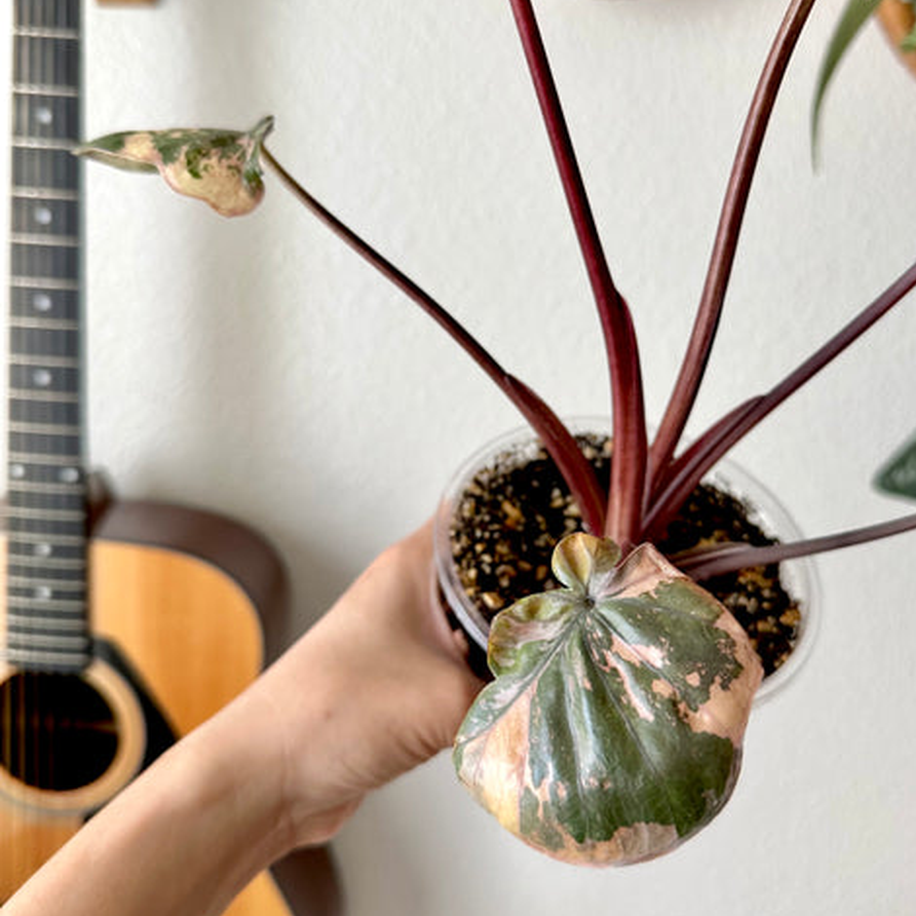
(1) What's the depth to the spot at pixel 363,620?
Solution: 58.6 centimeters.
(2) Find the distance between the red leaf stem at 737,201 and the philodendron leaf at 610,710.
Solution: 17.7 centimeters.
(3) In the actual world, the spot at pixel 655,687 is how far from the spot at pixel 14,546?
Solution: 42.4 centimeters.
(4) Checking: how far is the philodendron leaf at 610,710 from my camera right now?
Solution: 39.0 centimeters.
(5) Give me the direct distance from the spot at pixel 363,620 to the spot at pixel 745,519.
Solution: 15.5 centimeters.
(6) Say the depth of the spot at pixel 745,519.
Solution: 58.2 centimeters.
